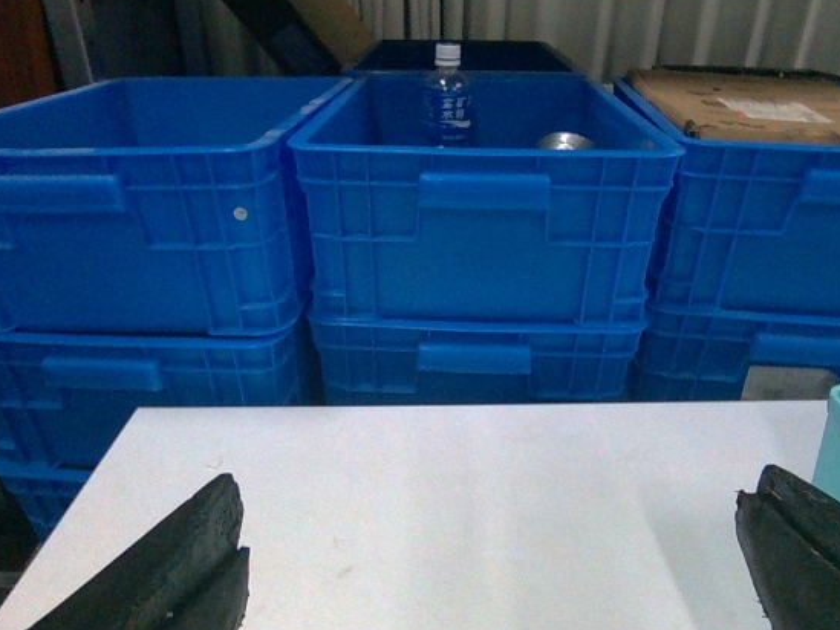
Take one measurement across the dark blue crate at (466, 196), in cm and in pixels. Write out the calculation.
Physical size ≈ 28.9 cm
Opposite edges: (307, 193), (662, 201)
Apparent size = sqrt((662 - 307)^2 + (201 - 193)^2) = 355 px
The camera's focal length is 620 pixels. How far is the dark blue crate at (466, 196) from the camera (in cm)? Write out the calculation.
Depth = focal length * physical size / apparent size = 620 * 28.9 / 355 = 50.5 cm
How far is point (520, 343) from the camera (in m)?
0.57
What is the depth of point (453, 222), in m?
0.51
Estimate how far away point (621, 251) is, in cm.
52.4
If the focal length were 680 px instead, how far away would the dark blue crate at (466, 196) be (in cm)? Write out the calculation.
Depth = focal length * physical size / apparent size = 680 * 28.9 / 355 = 55.4 cm
